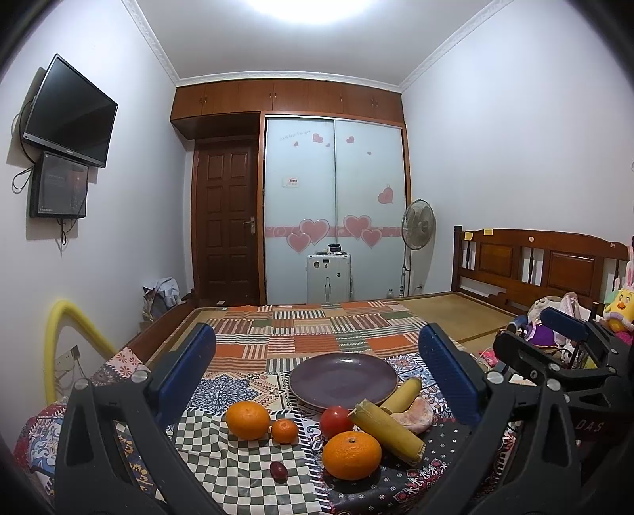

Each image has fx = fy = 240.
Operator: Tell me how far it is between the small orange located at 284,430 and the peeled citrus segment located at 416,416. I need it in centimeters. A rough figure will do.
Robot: That's roughly 19 centimetres.
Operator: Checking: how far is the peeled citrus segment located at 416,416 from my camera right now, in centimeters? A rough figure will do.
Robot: 27 centimetres.
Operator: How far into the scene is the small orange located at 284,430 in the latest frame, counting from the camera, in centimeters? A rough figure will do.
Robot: The small orange located at 284,430 in the latest frame sits about 26 centimetres away.
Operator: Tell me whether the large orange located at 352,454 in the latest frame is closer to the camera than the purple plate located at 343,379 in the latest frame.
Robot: yes
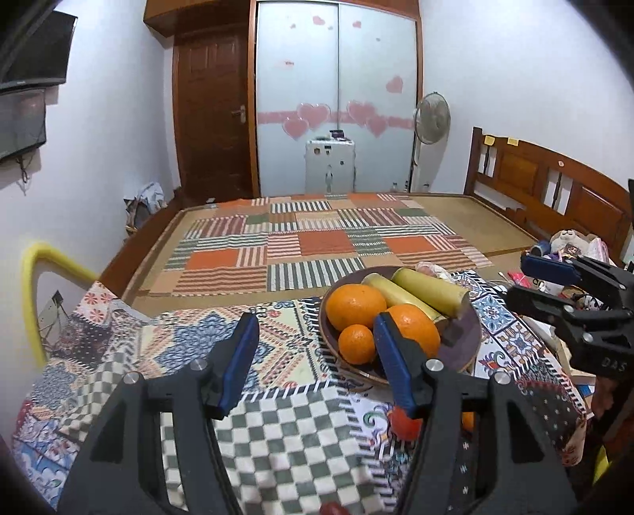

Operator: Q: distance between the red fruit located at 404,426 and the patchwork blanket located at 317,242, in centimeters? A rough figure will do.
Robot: It's about 74 centimetres.
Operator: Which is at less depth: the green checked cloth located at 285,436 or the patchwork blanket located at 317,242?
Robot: The closer one is the green checked cloth.
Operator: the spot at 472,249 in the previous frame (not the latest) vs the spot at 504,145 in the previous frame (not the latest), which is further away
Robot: That would be the spot at 472,249 in the previous frame (not the latest).
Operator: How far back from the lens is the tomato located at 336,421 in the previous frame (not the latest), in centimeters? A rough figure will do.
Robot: The tomato located at 336,421 in the previous frame (not the latest) sits about 26 centimetres away.
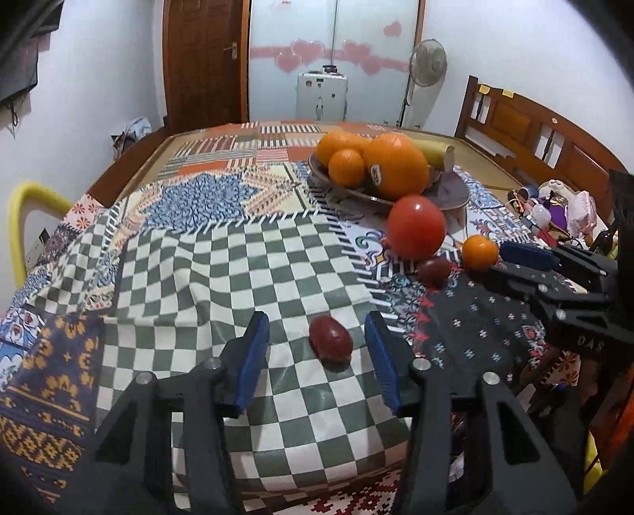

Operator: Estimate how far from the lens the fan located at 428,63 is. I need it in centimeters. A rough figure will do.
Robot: 123 centimetres or so.
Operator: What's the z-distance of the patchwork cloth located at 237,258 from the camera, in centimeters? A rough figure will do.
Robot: I'd say 18 centimetres.
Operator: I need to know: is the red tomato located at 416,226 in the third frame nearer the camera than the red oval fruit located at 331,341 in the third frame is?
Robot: no
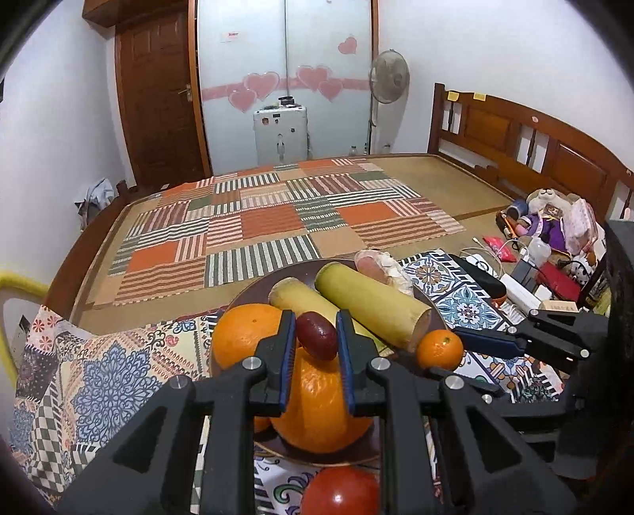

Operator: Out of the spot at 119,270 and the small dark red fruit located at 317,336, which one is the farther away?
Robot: That's the spot at 119,270.
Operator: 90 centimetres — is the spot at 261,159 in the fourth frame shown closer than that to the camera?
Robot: no
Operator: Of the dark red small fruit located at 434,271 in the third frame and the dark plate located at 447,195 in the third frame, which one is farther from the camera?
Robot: the dark plate
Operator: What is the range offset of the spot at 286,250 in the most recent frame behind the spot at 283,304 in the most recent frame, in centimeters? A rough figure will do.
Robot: My estimate is 43 centimetres.
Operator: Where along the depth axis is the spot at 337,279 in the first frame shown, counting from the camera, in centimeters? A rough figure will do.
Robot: It's about 200 centimetres away.
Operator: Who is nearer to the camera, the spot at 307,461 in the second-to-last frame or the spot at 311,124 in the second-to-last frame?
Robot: The spot at 307,461 in the second-to-last frame is the nearer one.
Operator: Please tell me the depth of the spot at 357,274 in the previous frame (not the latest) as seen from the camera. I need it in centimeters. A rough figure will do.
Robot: It's 17 centimetres away.
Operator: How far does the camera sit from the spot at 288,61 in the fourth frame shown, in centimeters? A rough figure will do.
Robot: Around 147 centimetres.
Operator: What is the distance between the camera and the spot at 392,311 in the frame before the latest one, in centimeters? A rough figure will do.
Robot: 15 centimetres from the camera.
